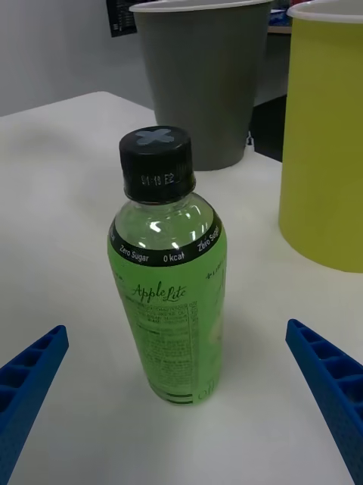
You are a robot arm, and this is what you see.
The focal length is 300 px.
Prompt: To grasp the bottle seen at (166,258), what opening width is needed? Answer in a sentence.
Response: For the bottle seen at (166,258), the width is 58 millimeters.

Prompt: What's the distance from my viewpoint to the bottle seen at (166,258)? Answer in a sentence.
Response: The bottle seen at (166,258) has a depth from the camera of 130 millimeters.

